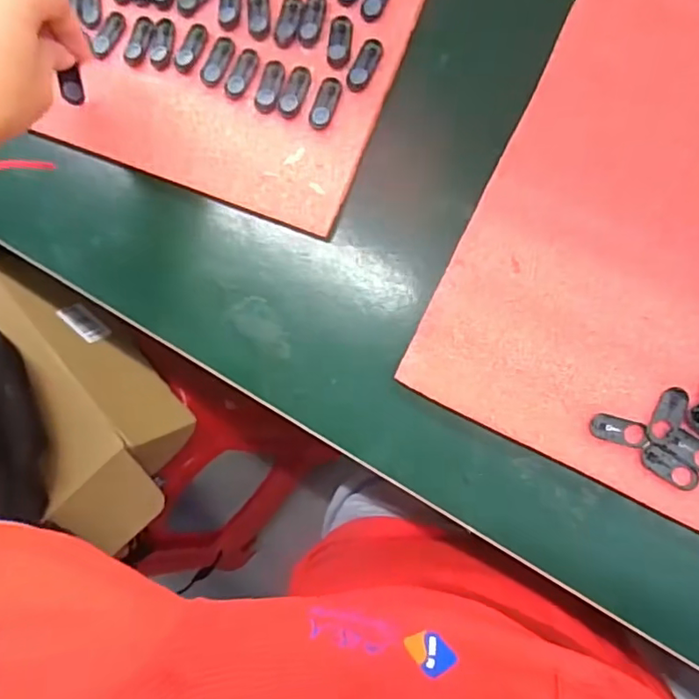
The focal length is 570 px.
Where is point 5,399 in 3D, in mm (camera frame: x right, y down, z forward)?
(-320, 54, 578)

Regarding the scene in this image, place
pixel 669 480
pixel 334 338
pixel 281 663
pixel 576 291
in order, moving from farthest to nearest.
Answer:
pixel 334 338, pixel 576 291, pixel 669 480, pixel 281 663

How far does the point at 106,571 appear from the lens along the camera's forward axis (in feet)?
0.881

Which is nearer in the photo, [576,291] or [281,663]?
[281,663]

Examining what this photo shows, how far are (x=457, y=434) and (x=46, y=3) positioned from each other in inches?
12.33

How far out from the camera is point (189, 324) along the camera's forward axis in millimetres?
379

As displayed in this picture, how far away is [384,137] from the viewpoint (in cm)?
37.5

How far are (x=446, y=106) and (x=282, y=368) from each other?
187 mm

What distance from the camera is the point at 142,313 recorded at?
0.390 m

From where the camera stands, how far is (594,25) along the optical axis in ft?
1.134

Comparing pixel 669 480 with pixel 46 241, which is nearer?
pixel 669 480

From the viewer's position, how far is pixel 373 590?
0.292 meters

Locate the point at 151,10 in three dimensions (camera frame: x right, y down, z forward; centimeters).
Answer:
(-12.3, -21.2, 41.9)

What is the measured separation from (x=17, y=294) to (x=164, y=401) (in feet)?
0.625

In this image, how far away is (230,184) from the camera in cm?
38.1

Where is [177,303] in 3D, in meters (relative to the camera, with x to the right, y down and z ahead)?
(-0.107, -0.026, 0.387)

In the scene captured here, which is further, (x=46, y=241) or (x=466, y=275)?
(x=46, y=241)

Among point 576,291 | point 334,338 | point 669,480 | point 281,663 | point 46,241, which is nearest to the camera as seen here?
point 281,663

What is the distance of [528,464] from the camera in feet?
1.011

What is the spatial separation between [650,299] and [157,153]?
12.43 inches

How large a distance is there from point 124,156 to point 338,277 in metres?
0.166

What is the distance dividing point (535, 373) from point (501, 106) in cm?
15.9

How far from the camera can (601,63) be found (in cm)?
34.2
